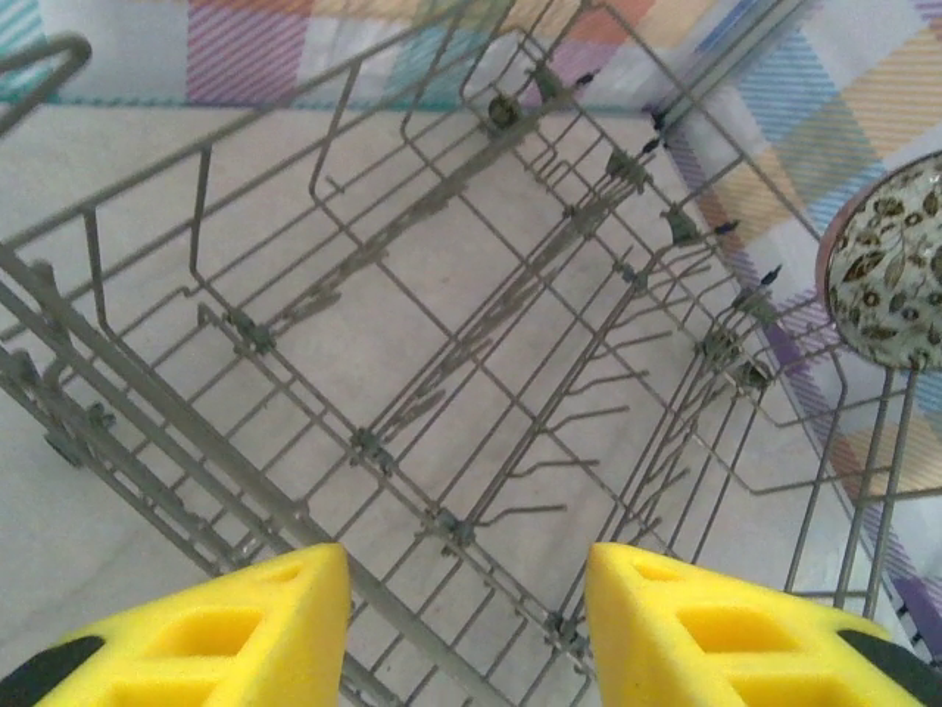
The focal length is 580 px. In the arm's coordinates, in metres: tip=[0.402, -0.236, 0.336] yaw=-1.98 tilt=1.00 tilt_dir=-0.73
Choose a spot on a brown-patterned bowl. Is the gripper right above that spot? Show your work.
Brown-patterned bowl: at (877, 268)
Spot straight below the gripper: (235, 630)
Offset right in the picture ≈ 0.263 m
Offset up in the picture ≈ 0.167 m
Picture right, in the arm's axes = (cos(yaw), sin(yaw)) = (cos(-1.98), sin(-1.98)) = (-0.398, -0.917)
Picture up, in the arm's axes = (-sin(yaw), cos(yaw)) = (0.917, -0.398)
Move = offset right × picture right + offset up × picture up = 0.263 × (-0.398, -0.917) + 0.167 × (0.917, -0.398) = (0.048, -0.308) m
Goal = tip + move = (0.402, -0.236) + (0.048, -0.308) = (0.450, -0.544) m
Distance to move = √(0.048² + (-0.308)²) = 0.312 m
Lined up (within 0.02 m)? 0.312 ≥ 0.02, so no
